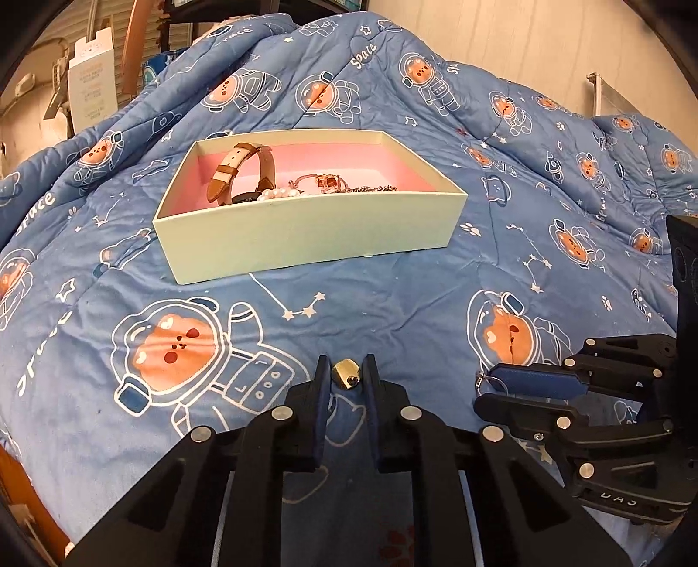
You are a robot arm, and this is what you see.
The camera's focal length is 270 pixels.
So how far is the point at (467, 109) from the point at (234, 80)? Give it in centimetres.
39.8cm
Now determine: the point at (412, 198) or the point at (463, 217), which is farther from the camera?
the point at (463, 217)
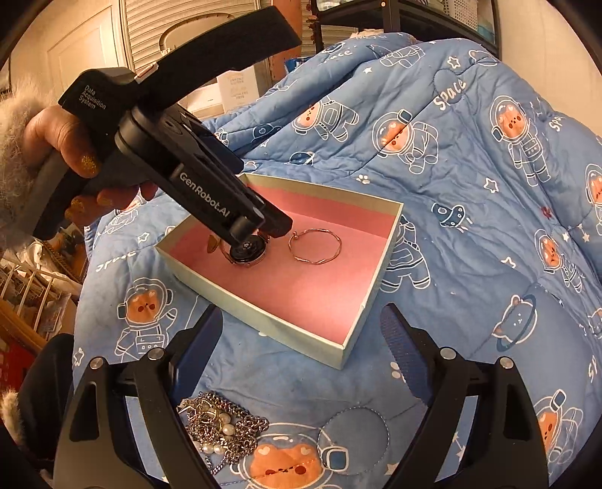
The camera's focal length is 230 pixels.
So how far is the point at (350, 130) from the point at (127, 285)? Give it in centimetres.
37.5cm
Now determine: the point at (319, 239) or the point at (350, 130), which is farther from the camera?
the point at (350, 130)
